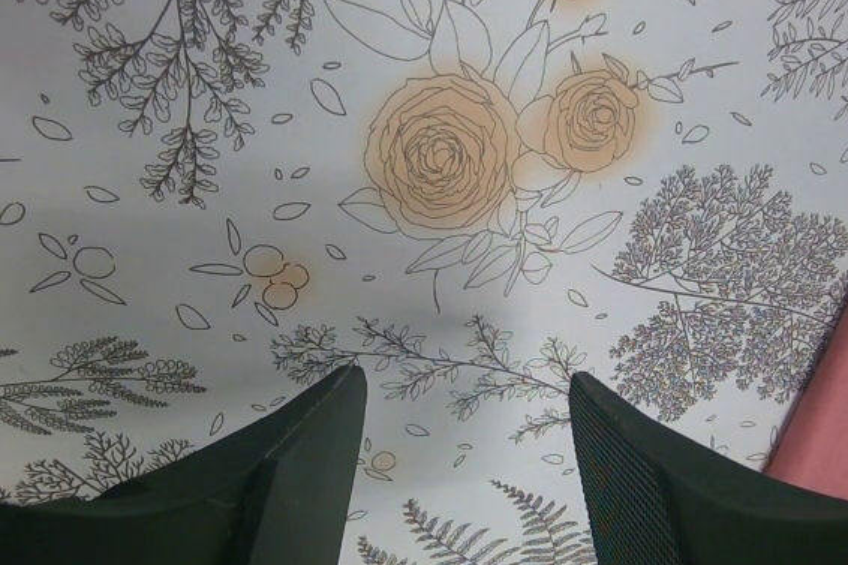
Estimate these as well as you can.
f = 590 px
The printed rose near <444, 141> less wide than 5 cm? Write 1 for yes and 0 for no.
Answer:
1
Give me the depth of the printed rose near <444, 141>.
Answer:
Approximately 14.5 cm.
